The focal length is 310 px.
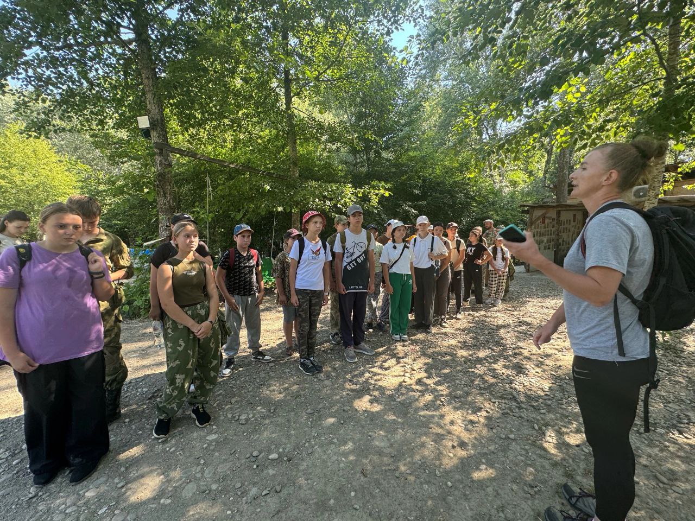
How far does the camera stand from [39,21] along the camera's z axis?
5.83 meters

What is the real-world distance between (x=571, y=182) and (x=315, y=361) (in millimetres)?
3652

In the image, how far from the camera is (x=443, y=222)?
16156mm

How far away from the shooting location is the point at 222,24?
7125mm

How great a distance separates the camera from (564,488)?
2154mm

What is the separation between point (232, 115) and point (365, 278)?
6833 millimetres

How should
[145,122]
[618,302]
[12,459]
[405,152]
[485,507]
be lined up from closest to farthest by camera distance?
1. [618,302]
2. [485,507]
3. [12,459]
4. [145,122]
5. [405,152]

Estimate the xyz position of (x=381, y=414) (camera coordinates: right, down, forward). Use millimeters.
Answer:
(355, 1583, 3143)

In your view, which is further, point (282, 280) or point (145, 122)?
point (145, 122)

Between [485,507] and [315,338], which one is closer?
[485,507]

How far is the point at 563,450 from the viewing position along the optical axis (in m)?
2.60

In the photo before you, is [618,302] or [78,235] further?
[78,235]

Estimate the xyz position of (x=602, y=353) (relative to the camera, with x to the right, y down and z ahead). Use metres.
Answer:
(1.26, 0.46, 1.50)

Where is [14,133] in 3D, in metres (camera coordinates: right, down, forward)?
(-18.13, -6.93, 16.62)

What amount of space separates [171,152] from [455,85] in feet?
72.6

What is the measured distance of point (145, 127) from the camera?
262 inches

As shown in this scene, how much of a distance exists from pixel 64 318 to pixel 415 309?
490cm

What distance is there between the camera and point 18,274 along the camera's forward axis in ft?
7.03

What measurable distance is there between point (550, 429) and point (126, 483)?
3.64 m

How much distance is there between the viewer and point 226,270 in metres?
4.07

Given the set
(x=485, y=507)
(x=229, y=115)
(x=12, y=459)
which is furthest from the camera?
(x=229, y=115)

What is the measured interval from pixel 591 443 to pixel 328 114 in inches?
771

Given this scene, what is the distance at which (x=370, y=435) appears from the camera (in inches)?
110
